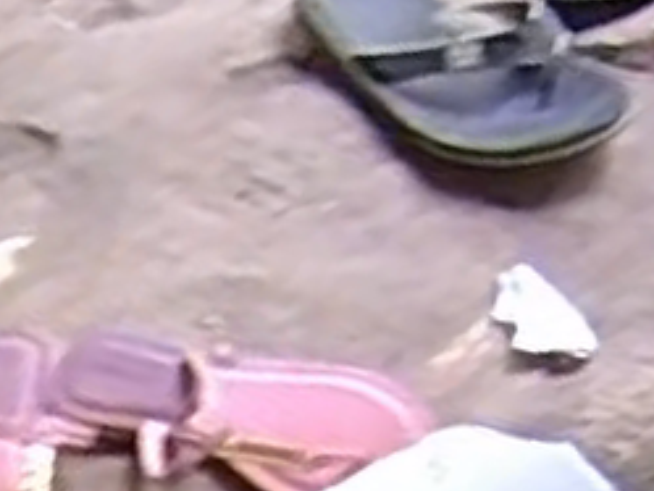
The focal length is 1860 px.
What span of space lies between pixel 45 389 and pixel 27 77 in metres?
0.32

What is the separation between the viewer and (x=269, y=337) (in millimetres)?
1069

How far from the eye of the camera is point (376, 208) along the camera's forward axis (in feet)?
3.73

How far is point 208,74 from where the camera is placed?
4.130ft

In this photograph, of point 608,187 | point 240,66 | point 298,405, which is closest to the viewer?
point 298,405

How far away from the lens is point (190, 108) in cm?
123.6

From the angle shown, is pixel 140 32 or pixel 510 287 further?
pixel 140 32

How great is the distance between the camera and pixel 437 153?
1.14 m

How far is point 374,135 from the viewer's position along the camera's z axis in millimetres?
1172

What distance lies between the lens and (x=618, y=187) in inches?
43.84

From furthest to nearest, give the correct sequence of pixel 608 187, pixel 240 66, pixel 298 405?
pixel 240 66 → pixel 608 187 → pixel 298 405

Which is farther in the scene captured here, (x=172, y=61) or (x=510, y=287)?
(x=172, y=61)

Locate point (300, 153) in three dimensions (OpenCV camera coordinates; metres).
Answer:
(-0.016, -0.058, 1.176)

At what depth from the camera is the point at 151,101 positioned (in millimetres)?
1245

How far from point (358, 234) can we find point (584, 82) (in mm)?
165

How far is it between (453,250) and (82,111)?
0.977 feet

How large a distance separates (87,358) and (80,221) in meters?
0.15

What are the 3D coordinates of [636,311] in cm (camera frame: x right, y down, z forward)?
(17.5, 3.7, 104.4)

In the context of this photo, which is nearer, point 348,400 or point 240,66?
point 348,400

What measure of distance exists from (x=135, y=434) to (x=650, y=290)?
0.30 m

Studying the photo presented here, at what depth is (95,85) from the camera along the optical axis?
1.27 m

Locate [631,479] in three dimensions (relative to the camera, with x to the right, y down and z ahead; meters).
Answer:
(0.141, 0.108, 0.860)

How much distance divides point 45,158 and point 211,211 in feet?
0.44
